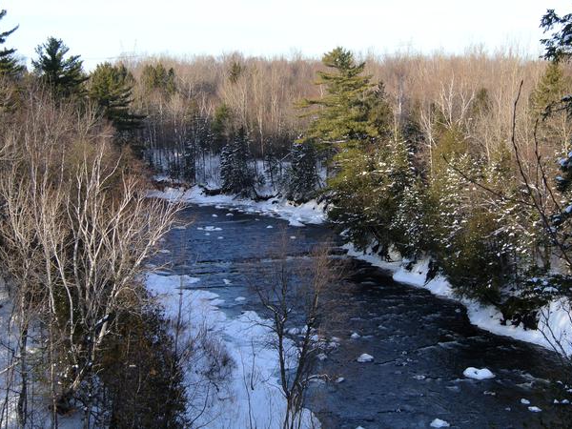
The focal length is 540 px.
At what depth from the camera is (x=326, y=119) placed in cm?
3918

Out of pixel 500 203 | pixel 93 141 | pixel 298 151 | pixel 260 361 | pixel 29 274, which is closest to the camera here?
pixel 29 274

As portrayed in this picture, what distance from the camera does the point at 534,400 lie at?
580 inches

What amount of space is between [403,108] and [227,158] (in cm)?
1917

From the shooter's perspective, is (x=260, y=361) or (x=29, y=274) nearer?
(x=29, y=274)

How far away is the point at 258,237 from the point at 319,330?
18.4 meters

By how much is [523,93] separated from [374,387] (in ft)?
98.0

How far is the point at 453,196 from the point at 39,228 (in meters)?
17.9

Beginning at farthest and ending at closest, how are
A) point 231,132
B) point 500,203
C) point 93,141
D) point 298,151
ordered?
point 231,132, point 298,151, point 93,141, point 500,203

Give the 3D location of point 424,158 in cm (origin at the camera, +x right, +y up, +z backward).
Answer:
(893, 359, -3465)

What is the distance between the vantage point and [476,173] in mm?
24778

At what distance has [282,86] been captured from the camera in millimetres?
76047

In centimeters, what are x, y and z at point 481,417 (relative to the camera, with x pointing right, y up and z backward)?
(515, -532, -1411)

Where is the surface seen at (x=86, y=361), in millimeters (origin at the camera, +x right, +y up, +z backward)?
(-4628, -3416, -12731)

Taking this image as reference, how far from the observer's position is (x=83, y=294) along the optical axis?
15610mm

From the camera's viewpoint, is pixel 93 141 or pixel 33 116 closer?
pixel 33 116

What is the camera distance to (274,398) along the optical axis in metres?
15.8

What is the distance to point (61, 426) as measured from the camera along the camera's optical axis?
13.1 metres

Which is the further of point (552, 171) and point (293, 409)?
point (552, 171)

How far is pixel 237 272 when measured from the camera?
28291 mm

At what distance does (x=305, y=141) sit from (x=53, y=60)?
71.5 ft

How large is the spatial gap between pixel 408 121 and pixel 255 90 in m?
27.2

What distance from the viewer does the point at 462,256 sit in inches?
913
